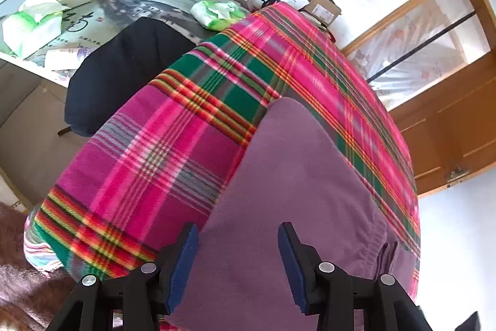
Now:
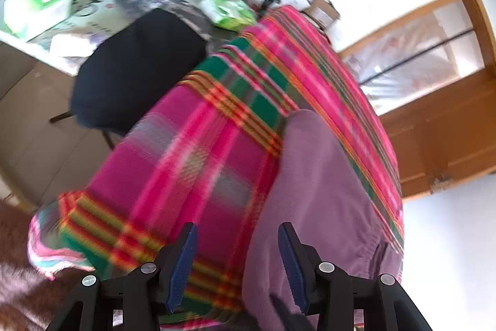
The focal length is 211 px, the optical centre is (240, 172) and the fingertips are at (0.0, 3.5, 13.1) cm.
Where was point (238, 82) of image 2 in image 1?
[211, 77]
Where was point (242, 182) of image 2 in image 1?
[208, 175]
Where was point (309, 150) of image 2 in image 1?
[284, 139]
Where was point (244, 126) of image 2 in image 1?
[215, 119]
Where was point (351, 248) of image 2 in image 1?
[348, 247]
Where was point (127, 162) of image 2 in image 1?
[91, 160]
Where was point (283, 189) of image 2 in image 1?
[256, 182]
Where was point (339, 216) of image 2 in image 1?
[331, 212]
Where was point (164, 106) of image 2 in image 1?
[127, 106]
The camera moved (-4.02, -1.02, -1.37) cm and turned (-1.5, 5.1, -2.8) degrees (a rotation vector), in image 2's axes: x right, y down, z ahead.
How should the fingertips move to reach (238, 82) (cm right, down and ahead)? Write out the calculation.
In image 1: (211, 77)
Lens distortion: small
Without the rotation = (211, 77) rotated by (1.5, -5.1, 2.8) degrees = (196, 67)
Shift in x = 196 - 238 = -42 px
Pixels from centre = 196 - 240 = -44 px
Depth = (focal length · move right - pixels from centre · move ahead) / shift = (211 · (-4.02) - (-44) · (-1.37)) / (-42) = (-848.22 - 60.28) / (-42) = -908.5 / (-42) = 21.6 cm
Right of the camera ≈ -0.2 cm
Down from the camera ≈ -9.8 cm
Offset = (right, down, depth) - fingertips = (-0.2, -9.8, 21.6) - (0.0, 3.5, 13.1) = (-0.2, -13.3, 8.5) cm
Would the fingertips close on that exact spot? no
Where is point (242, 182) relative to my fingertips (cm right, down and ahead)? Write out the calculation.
In image 1: (208, 175)
Lens distortion: small
Without the rotation = (208, 175) rotated by (1.5, -5.1, 2.8) degrees = (188, 167)
Shift in x = 188 - 242 = -54 px
Pixels from centre = 188 - 240 = -52 px
Depth = (focal length · move right - pixels from centre · move ahead) / shift = (211 · (-4.02) - (-52) · (-1.37)) / (-54) = (-848.22 - 71.24) / (-54) = -919.46 / (-54) = 17.0 cm
Right of the camera = (x - centre x) · depth / focal length = (242 - 240) · 17.0 / 211 = 0.2 cm
Down from the camera = (y - centre y) · depth / focal length = (182 - 172) · 17.0 / 211 = 0.8 cm
Offset = (right, down, depth) - fingertips = (0.2, 0.8, 17.0) - (0.0, 3.5, 13.1) = (0.2, -2.7, 3.9) cm
Would the fingertips close on that exact spot? no
